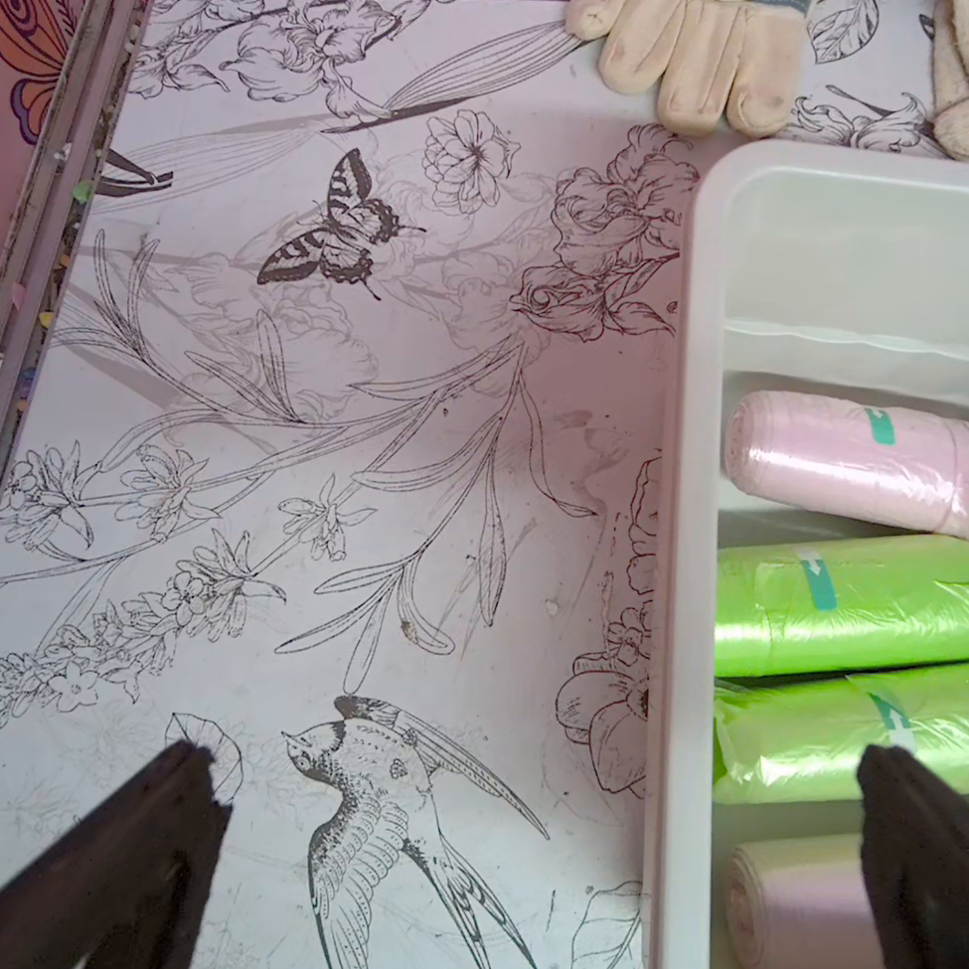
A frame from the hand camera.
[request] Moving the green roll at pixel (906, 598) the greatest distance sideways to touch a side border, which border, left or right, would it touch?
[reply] Left
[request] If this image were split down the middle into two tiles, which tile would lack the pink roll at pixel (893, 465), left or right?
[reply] Left
